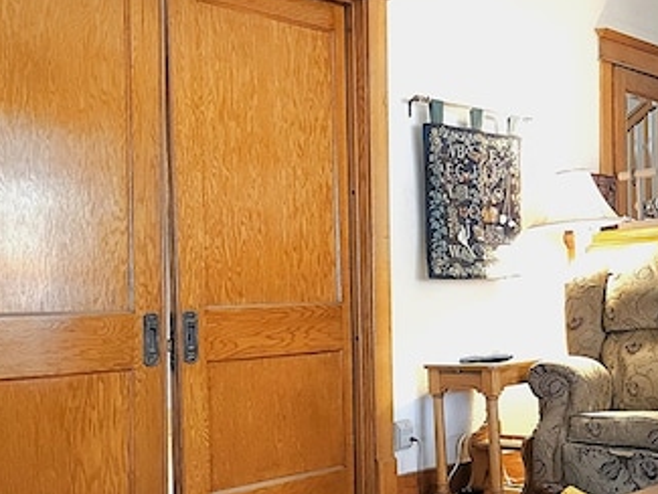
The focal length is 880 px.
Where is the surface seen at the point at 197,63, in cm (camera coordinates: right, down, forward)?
(-46, -64, 312)

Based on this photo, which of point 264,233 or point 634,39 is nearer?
point 264,233

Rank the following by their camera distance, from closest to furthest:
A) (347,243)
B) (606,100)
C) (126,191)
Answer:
1. (126,191)
2. (347,243)
3. (606,100)

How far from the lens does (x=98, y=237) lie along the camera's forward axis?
2.81 m

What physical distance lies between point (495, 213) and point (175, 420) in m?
1.85

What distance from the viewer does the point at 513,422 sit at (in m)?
4.17

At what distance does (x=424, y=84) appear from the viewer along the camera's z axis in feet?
12.7

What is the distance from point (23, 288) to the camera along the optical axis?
2630 millimetres

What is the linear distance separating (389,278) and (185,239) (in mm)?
950

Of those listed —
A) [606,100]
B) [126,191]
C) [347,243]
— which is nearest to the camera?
[126,191]

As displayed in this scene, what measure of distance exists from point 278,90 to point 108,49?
73 cm

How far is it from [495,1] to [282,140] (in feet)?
4.82

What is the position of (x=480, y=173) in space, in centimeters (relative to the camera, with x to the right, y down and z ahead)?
(68, -33, 402)

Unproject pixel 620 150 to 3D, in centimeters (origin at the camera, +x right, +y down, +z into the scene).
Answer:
(160, -52, 496)

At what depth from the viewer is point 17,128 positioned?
104 inches

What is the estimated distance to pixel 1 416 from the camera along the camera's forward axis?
2560 millimetres

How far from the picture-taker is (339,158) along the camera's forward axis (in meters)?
3.58

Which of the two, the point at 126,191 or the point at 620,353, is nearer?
the point at 126,191

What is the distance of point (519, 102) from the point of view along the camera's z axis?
171 inches

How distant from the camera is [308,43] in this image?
352 centimetres

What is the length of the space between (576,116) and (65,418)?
3.14 meters

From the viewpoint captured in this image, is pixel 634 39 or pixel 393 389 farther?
pixel 634 39

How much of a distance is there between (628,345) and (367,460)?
1.18 meters
